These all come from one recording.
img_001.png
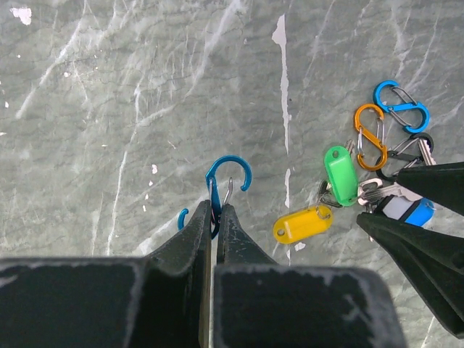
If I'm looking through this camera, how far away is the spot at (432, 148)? Estimated at 223 millimeters.
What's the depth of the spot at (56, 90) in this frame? 199 millimeters or so.
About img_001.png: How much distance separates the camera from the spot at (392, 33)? The camera is 215 millimeters from the spot at (392, 33).
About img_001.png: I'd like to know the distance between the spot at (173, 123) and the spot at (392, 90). Just about 172 millimeters.
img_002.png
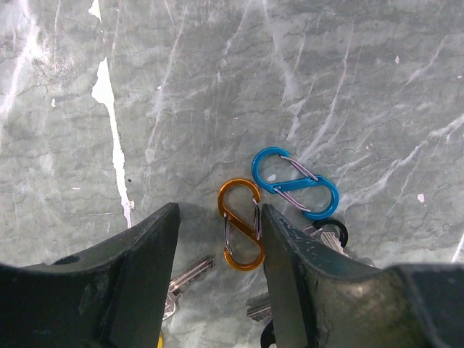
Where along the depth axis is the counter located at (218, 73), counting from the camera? Around 142 millimeters.
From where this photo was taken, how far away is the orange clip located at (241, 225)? Its depth is about 153 millimeters.
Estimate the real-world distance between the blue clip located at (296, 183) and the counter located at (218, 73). 68 millimeters
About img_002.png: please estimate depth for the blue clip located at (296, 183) Close to 147 millimeters.
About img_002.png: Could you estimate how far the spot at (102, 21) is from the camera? Somewhere near 136 millimeters.
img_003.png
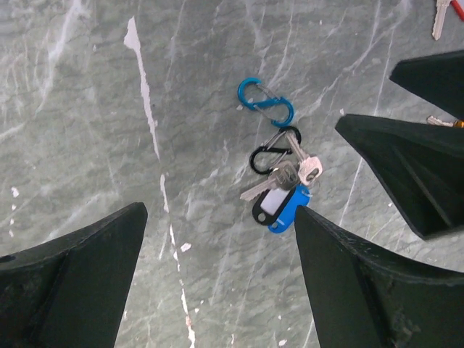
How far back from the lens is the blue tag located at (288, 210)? It's roughly 247 millimeters from the lens.
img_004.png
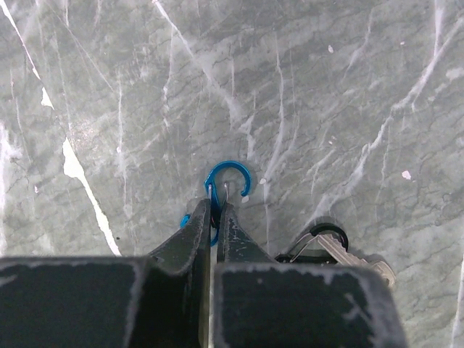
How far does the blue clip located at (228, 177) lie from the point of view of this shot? Its depth is about 152 millimeters.
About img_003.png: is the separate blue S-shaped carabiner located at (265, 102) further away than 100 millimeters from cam Yes.
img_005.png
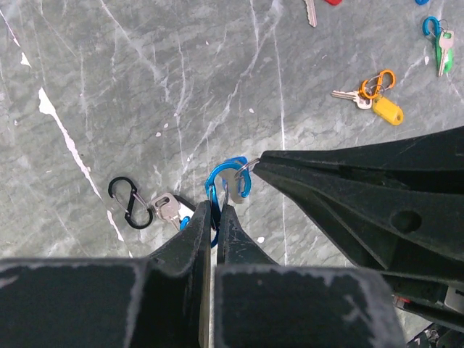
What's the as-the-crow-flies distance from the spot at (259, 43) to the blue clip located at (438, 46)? Just about 236 millimeters.
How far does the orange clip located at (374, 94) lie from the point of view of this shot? That's 321 millimeters.
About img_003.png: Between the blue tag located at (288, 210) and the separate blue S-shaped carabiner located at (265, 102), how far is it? Roughly 94 millimeters in a straight line.
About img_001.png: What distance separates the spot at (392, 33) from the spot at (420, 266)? It's about 171 millimeters.
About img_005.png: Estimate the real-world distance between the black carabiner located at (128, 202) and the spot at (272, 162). 157 millimeters
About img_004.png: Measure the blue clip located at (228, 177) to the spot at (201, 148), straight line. About 21 millimeters, straight-line.
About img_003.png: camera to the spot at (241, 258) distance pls Maybe 249 millimeters.
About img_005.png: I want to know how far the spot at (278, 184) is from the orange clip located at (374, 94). I get 241 millimeters.
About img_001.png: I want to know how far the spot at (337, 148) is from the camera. Roughly 217 millimeters from the viewpoint.
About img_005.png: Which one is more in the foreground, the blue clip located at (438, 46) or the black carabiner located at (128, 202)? Pretty sure it's the black carabiner.
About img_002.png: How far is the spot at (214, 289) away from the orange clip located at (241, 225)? I get 42 millimeters.
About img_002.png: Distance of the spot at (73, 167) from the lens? The camera is 148 millimeters from the spot at (73, 167).
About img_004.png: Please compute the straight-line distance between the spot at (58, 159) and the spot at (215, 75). Best guess: 98 millimeters.
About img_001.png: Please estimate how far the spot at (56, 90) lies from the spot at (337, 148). roughly 210 millimeters
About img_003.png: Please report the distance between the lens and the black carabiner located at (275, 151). Roughly 234 millimeters.
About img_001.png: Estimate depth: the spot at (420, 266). Around 157 millimeters.
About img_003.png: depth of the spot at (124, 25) 197 millimeters.
